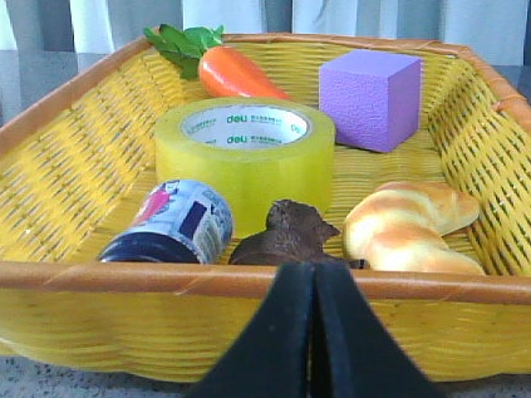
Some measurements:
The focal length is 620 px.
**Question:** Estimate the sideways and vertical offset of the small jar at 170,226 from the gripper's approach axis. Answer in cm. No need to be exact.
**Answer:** left by 7 centimeters, then down by 5 centimeters

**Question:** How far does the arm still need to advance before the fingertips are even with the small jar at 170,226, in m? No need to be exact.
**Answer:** 0.14 meters

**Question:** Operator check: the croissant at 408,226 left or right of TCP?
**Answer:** right

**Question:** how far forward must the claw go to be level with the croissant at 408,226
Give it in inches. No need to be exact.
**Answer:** 7 inches

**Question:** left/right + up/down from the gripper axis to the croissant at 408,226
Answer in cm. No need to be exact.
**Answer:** right by 4 centimeters, then down by 7 centimeters

